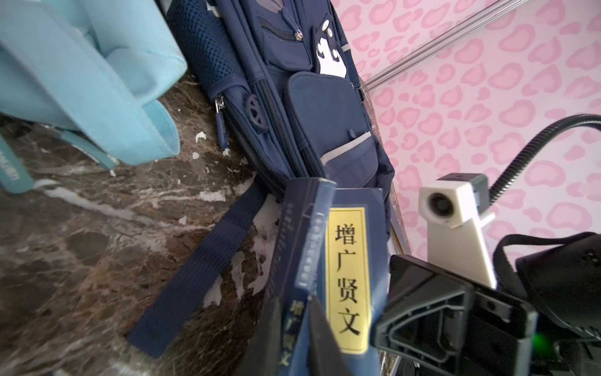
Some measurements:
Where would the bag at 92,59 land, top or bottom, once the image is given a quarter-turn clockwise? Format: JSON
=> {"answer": "top"}
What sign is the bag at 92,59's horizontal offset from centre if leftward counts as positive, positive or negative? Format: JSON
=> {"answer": "positive"}
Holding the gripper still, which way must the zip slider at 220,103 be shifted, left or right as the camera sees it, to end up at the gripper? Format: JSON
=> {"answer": "right"}
